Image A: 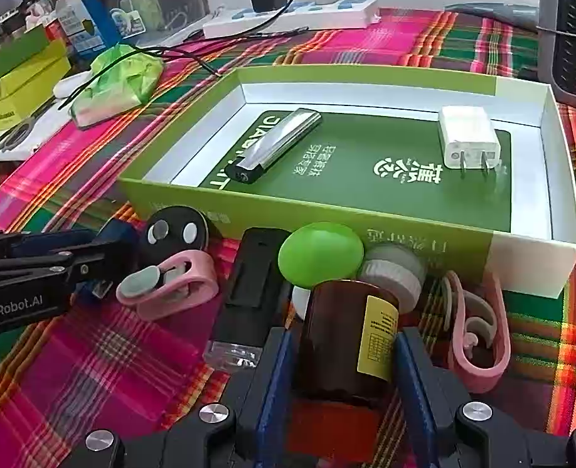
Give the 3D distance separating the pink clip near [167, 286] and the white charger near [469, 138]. Estimated: 173 mm.
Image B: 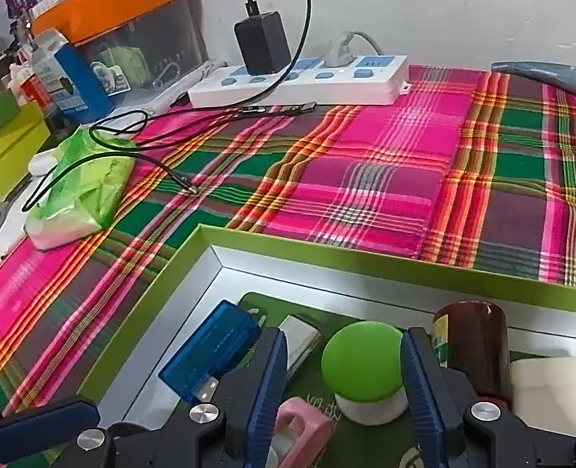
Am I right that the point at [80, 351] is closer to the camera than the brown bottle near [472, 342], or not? No.
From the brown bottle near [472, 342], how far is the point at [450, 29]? roughly 478 mm
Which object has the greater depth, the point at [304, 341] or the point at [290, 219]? the point at [290, 219]
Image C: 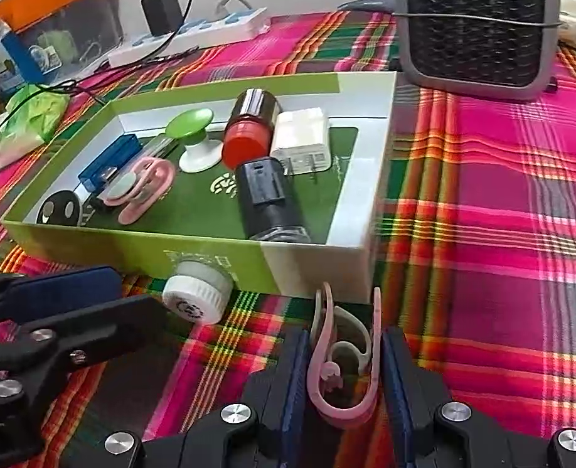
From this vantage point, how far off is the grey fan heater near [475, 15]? I'd say 201 mm.
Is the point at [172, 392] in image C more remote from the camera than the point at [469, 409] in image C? Yes.
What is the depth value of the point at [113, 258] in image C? It's 187 mm away.
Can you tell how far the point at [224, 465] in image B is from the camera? 69 mm from the camera.
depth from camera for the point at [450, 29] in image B Its depth is about 441 mm.
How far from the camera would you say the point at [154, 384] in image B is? Close to 182 mm.
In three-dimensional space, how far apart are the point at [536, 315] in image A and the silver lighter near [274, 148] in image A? They're about 176 mm apart.
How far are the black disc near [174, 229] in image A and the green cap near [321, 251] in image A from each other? It comes to 86 mm.
